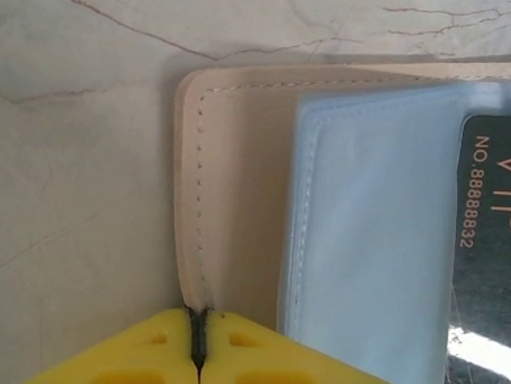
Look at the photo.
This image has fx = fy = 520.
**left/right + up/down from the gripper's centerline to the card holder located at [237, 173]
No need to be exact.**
In its own frame, the gripper should go toward the card holder located at [237, 173] by 0.01 m right and 0.03 m up.

